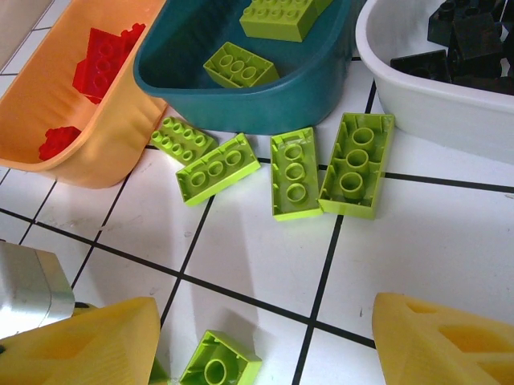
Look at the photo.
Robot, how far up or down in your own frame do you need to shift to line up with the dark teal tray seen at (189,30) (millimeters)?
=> 80 up
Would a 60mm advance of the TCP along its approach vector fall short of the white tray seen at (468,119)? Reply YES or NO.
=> YES
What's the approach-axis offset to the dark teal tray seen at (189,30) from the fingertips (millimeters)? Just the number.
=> 258
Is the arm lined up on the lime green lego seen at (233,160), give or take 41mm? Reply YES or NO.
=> YES
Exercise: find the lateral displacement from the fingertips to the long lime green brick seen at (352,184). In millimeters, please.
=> 55 to the right
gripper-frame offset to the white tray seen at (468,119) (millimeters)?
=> 101 to the right, 37 up, 86 forward
